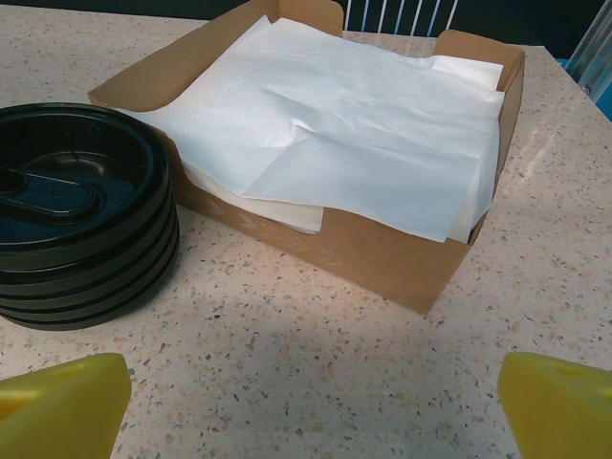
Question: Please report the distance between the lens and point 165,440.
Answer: Approximately 5.8 in

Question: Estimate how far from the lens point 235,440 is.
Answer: Approximately 5.9 in

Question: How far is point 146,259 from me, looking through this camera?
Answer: Approximately 6.1 in

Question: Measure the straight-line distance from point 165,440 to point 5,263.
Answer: Approximately 3.5 in

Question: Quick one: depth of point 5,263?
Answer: Approximately 4.9 in

